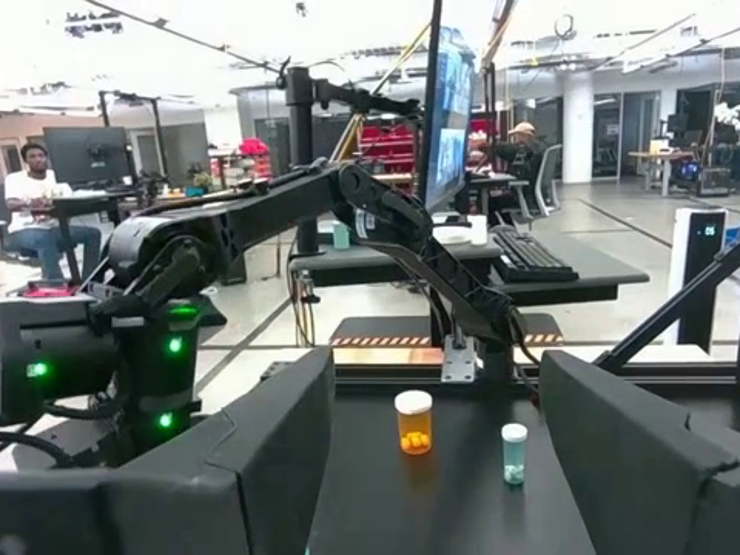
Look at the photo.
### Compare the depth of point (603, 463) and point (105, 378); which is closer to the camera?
Point (603, 463).

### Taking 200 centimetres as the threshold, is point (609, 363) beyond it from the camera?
Nope.

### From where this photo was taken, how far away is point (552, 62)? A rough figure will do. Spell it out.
Five hundred centimetres.

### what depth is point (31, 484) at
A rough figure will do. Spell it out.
Four centimetres.

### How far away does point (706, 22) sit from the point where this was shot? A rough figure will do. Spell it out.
Four hundred seventy-five centimetres.

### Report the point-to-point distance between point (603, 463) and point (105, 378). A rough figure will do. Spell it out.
Thirty-six centimetres.

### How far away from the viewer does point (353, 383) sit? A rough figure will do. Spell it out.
Eighty-three centimetres.

